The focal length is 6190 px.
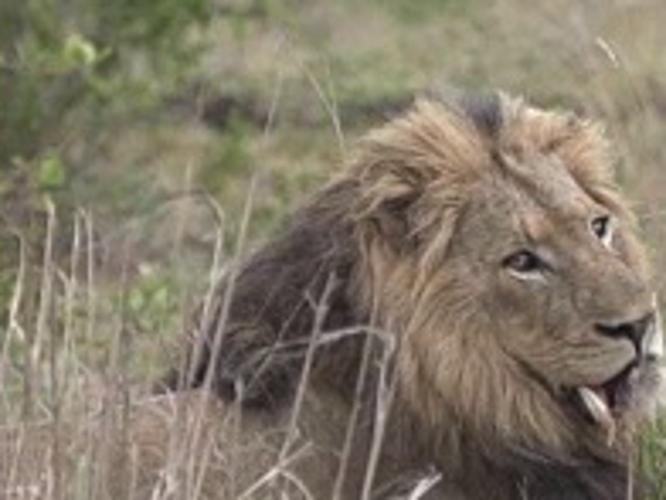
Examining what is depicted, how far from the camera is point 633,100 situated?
15.8m

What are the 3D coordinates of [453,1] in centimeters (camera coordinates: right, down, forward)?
(41, -84, 2103)

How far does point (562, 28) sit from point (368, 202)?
6.46 metres

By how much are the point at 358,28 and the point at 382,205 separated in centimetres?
1390

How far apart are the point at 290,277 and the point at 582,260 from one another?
0.61 m

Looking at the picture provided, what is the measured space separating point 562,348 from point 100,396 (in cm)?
137

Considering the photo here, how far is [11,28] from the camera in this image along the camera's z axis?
50.1 ft

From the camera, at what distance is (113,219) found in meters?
14.6

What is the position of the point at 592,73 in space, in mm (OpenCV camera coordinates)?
(644, -438, 15330)

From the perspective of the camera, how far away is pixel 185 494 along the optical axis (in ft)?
27.3

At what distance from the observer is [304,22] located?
924 inches

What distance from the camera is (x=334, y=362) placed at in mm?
10439

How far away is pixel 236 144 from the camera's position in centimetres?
1581

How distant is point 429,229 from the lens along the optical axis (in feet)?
33.8

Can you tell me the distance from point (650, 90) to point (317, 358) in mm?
7514

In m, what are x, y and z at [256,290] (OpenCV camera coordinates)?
(-0.13, 0.07, 10.50)

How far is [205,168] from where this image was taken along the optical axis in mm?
16405

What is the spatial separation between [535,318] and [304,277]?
48cm
